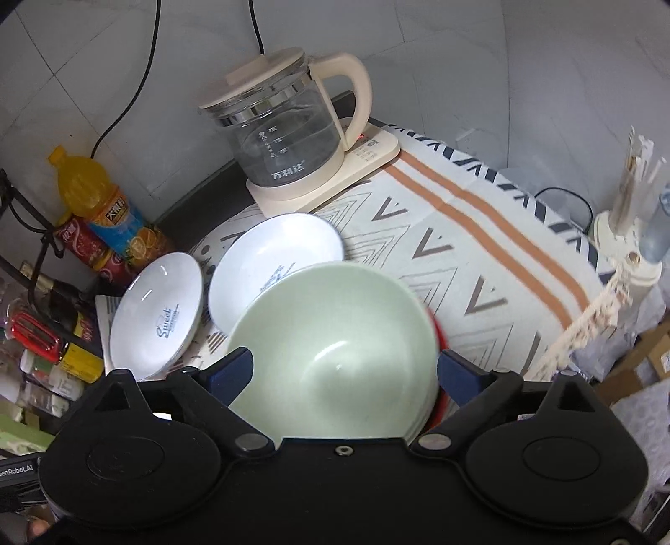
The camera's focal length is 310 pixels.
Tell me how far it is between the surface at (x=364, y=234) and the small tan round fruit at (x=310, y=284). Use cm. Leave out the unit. Small tan round fruit not found.
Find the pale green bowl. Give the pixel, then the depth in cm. (x=335, y=351), 25.0 cm
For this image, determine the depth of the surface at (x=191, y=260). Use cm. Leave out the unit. 38.4
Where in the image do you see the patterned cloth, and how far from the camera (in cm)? (x=481, y=260), 29.4 cm
